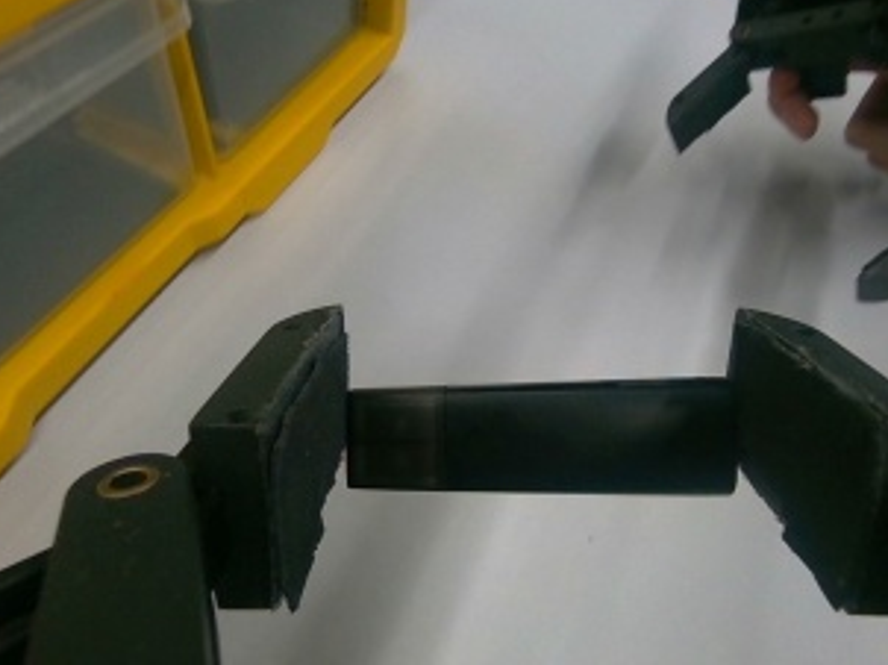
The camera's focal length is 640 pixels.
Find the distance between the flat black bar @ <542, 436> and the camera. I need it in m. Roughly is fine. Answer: 0.08 metres
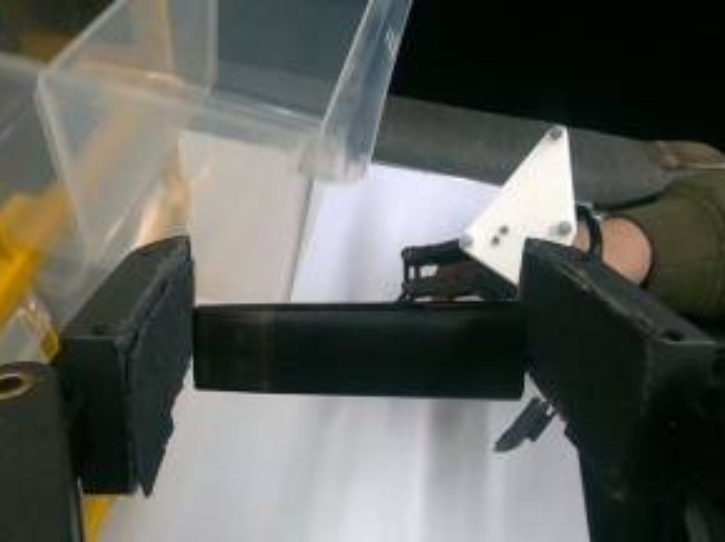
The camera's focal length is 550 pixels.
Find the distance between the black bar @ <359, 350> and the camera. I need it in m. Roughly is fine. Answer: 0.08 metres
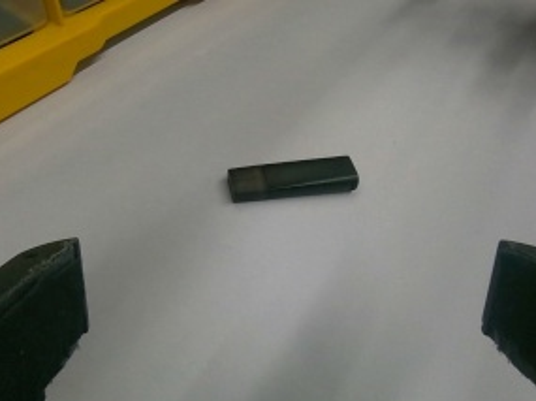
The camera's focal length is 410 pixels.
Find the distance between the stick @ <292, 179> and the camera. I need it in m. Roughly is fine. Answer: 0.19 metres
